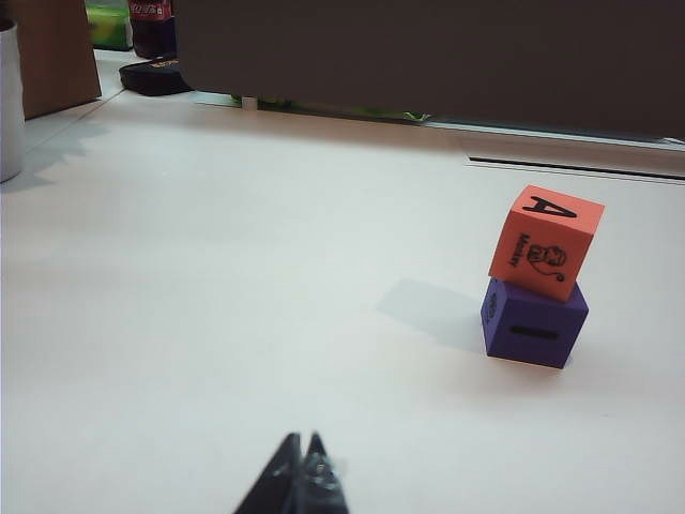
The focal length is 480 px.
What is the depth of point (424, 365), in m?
0.319
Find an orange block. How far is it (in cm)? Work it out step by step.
Position in the image: (550, 225)
Endpoints: (528, 288), (561, 194)
Size in the image = sqrt((561 - 528)^2 + (288 - 194)^2) = 100 px
True size: about 6.6 cm
Distance = focal length * true size / size in the image = 480 * 6.6 / 100 = 31.7 cm
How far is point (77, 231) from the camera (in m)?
0.412
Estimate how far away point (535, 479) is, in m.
0.256
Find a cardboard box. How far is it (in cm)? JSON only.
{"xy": [56, 48], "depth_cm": 61.1}
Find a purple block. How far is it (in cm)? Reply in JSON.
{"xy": [529, 327], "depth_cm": 31.5}
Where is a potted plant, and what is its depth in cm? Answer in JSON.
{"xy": [11, 72], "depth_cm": 44.2}
